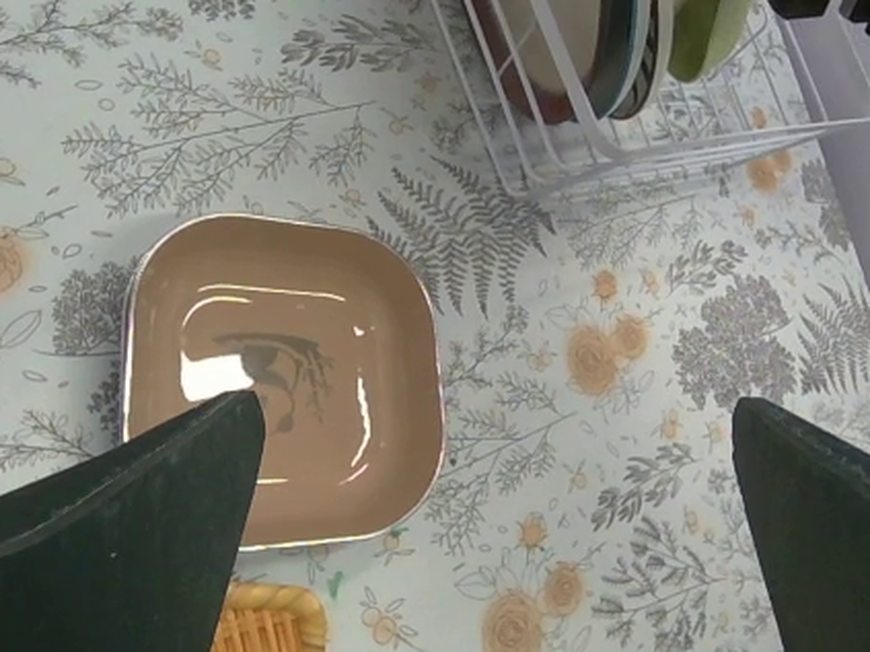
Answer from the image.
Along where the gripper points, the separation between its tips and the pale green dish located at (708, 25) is 32.4 cm.
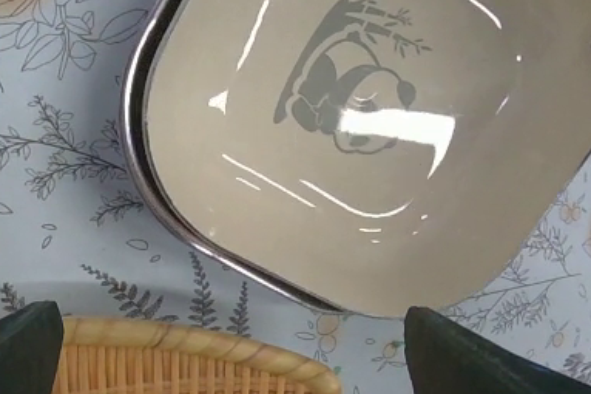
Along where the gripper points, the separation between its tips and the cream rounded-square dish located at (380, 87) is 10.6 cm.
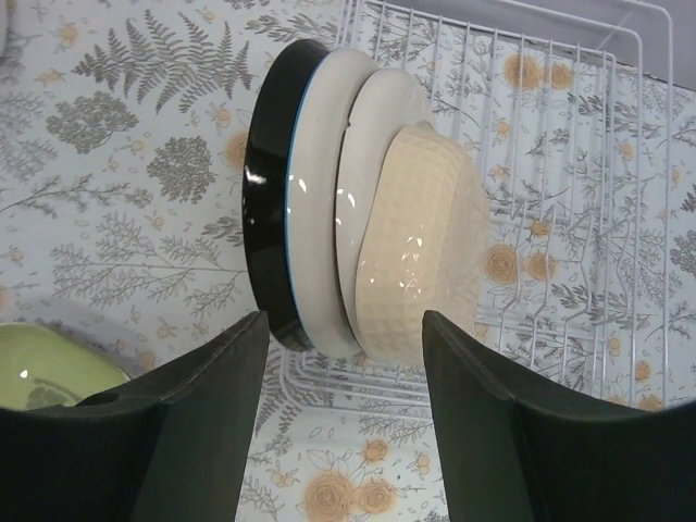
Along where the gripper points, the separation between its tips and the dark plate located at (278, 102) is 11.3 cm.
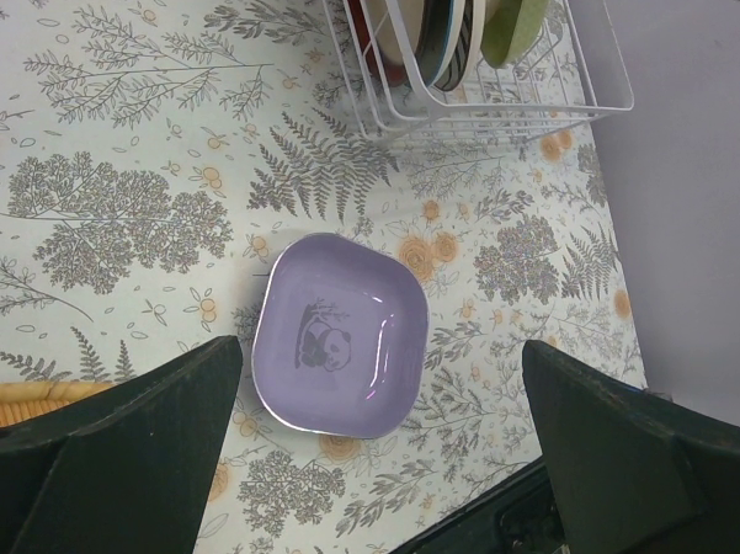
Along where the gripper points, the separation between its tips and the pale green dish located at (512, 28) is 31.1 cm.
